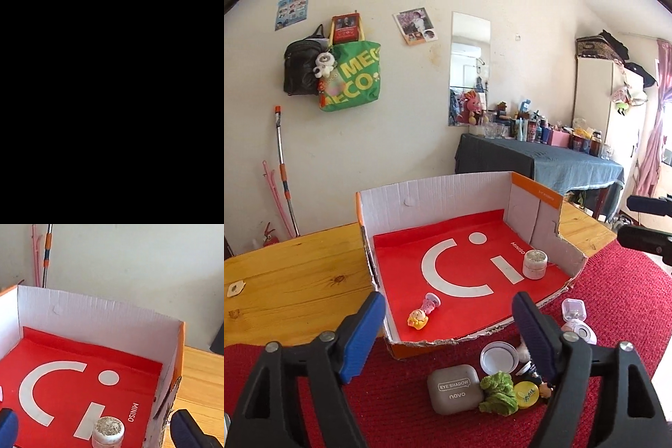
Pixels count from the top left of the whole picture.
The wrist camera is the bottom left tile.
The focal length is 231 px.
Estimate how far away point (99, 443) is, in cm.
23.8
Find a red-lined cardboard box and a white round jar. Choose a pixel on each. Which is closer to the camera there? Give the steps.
Red-lined cardboard box: at (95, 314), depth ≈ 35.3 cm
White round jar: at (108, 434), depth ≈ 23.2 cm
Depths: 23.2 < 35.3
Closer to the camera: white round jar
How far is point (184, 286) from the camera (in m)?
1.205
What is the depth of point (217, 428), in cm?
29.3
